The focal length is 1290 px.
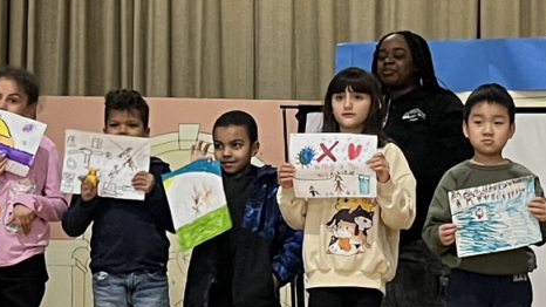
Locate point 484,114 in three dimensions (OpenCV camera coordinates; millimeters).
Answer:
(763, -142, 4619)

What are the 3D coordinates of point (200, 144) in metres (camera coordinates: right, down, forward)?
(-0.27, -0.03, 4.84)

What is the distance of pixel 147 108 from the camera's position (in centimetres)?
492

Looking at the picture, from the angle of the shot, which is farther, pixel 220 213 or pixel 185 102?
pixel 185 102

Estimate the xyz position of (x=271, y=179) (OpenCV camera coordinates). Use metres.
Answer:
(-0.01, 0.10, 4.90)

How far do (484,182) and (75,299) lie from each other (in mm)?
2670

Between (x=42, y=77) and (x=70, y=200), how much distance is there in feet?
10.1

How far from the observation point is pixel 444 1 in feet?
24.0

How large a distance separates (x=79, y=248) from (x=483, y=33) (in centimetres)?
254

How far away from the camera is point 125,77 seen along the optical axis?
7.83 meters

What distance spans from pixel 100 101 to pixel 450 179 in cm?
255

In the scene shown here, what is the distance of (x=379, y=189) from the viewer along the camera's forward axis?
15.1 feet

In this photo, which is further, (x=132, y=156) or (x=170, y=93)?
(x=170, y=93)

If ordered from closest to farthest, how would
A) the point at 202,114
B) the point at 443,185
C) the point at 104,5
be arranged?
the point at 443,185
the point at 202,114
the point at 104,5

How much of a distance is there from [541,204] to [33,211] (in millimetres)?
1833

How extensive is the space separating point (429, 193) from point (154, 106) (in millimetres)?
2141

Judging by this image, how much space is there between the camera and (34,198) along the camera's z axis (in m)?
4.75

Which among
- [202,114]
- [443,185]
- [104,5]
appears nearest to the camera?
[443,185]

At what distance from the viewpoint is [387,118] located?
16.4 ft

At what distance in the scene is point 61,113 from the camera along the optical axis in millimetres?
6659

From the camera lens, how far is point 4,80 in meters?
4.92

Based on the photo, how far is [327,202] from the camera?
15.3 feet

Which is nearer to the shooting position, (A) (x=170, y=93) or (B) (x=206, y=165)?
(B) (x=206, y=165)
